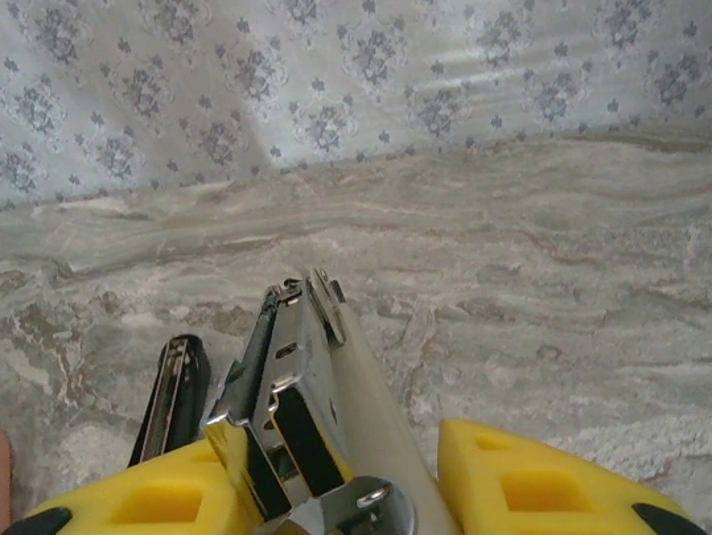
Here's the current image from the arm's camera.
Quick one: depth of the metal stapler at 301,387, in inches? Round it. 3 inches
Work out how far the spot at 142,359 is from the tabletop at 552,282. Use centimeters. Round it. 30 centimeters
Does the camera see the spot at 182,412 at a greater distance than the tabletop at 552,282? no
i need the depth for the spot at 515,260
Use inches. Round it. 15 inches
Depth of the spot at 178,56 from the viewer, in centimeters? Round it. 48 centimeters
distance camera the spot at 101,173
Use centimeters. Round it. 56 centimeters
